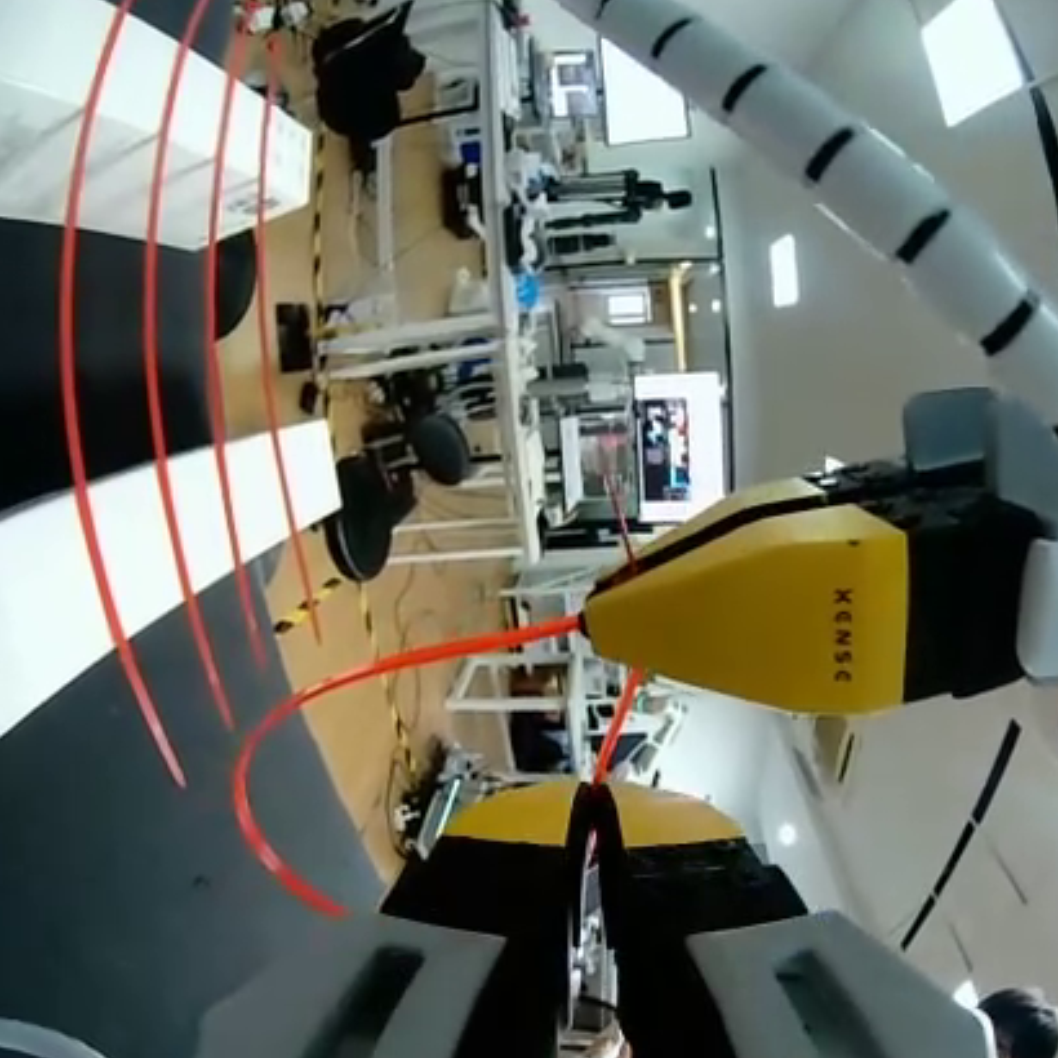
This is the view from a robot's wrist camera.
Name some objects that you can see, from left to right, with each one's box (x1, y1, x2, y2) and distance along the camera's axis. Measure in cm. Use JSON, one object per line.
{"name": "black office chair", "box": [323, 452, 415, 583], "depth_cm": 127.4}
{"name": "white desk", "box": [446, 552, 617, 779], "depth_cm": 487.5}
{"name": "computer monitor", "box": [635, 372, 725, 524], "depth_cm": 213.3}

